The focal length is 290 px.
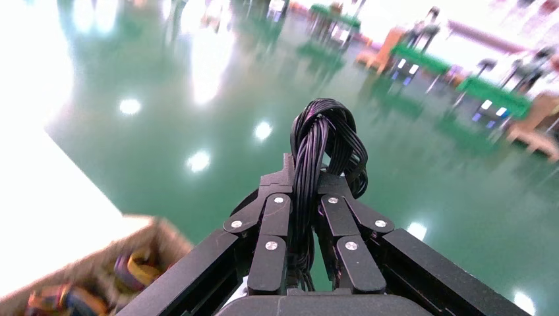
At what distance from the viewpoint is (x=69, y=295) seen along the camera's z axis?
33.3 centimetres

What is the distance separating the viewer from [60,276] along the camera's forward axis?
36.3cm

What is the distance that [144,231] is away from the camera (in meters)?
0.45

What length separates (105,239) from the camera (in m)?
0.42

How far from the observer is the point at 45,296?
333mm

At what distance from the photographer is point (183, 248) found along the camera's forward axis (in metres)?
0.44

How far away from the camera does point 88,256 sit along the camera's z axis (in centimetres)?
39.0
